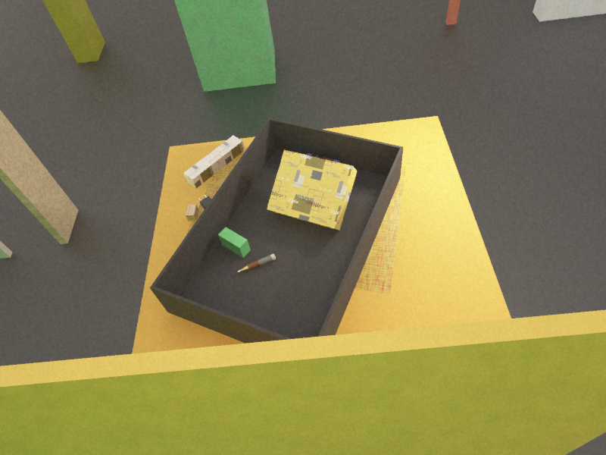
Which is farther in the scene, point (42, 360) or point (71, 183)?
point (71, 183)

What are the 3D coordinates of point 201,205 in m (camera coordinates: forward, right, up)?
(1.299, -0.292, 0.062)

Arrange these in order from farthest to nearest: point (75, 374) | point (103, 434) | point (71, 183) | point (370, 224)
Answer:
point (71, 183)
point (370, 224)
point (103, 434)
point (75, 374)

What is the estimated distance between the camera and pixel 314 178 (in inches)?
45.92

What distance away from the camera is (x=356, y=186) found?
1.279 metres

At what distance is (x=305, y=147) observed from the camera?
52.75 inches

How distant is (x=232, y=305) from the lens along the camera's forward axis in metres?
1.091

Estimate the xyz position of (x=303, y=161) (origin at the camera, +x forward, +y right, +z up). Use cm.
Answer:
(118.0, 0.1, 17.3)

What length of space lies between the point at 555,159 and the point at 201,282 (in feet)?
6.510

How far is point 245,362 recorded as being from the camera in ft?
1.321

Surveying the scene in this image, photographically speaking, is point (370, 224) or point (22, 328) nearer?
point (370, 224)

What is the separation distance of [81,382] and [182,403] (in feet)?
0.354

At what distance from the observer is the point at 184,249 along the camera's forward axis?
1080 mm

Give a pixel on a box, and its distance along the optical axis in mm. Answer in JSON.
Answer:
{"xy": [214, 161], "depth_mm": 1346}

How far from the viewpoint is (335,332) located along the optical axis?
1.012 metres

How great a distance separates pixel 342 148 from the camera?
1.280m

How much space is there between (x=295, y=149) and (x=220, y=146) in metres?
0.230

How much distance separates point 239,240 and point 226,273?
89mm

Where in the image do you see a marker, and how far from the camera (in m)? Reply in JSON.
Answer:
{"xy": [258, 263], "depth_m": 1.140}

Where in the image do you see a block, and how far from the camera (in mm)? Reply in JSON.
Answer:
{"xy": [192, 212], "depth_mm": 1252}
